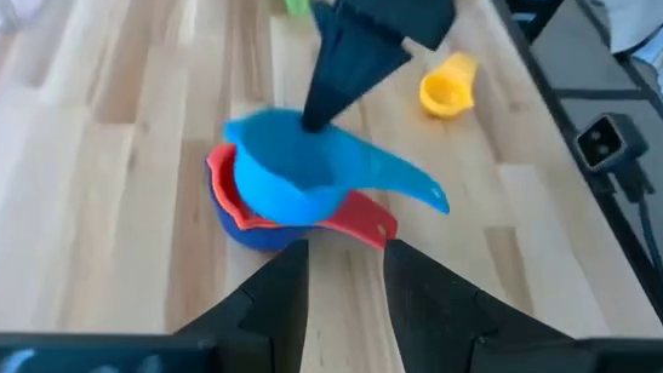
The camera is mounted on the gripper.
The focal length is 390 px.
> Please compare the surface at (547, 236) and the surface at (521, 359) and say which is nearer to the camera.
the surface at (521, 359)
> Please compare the surface at (503, 125) and the surface at (618, 110) and say which is nearer to the camera.
the surface at (503, 125)
> Please compare the surface at (596, 279) and the surface at (308, 52) and say which is nearer to the camera.
the surface at (596, 279)
> If I'm looking through this camera, how far away is the surface at (26, 79)?
about 0.368 m
